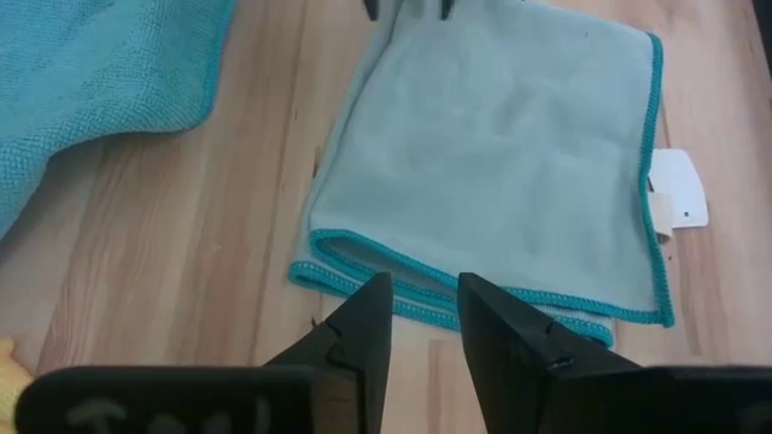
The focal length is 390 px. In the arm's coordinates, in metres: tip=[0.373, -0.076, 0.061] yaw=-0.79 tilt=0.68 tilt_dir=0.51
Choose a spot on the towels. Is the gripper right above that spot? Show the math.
Towels: pixel (374, 199)
Spot straight below the gripper: (375, 305)
Error right in the image: about -0.002 m
Error up in the image: about 0.051 m
Image right, in the arm's axes = (cos(yaw), sin(yaw)) = (cos(-0.79), sin(-0.79)) = (0.704, -0.710)
Image up, in the arm's axes = (-sin(yaw), cos(yaw)) = (0.710, 0.704)
Move = error right * image right + error up * image up = -0.002 * (0.704, -0.710) + 0.051 * (0.710, 0.704) = (0.035, 0.037) m
New position = tip + move = (0.373, -0.076) + (0.035, 0.037) = (0.408, -0.039) m
Distance to move = sqrt(0.035^2 + 0.037^2) = 0.051 m
Lined up (within 0.02 m)? 0.051 >= 0.02, so no
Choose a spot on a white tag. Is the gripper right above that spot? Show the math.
White tag: pixel (676, 192)
Spot straight below the gripper: (375, 305)
Error right in the image: about 0.181 m
Error up in the image: about 0.070 m
Image right, in the arm's axes = (cos(yaw), sin(yaw)) = (cos(-0.79), sin(-0.79)) = (0.704, -0.710)
Image up, in the arm's axes = (-sin(yaw), cos(yaw)) = (0.710, 0.704)
Move = error right * image right + error up * image up = 0.181 * (0.704, -0.710) + 0.070 * (0.710, 0.704) = (0.177, -0.079) m
New position = tip + move = (0.373, -0.076) + (0.177, -0.079) = (0.550, -0.155) m
Distance to move = sqrt(0.177^2 + (-0.079)^2) = 0.194 m
Lined up (within 0.02 m)? 0.194 >= 0.02, so no
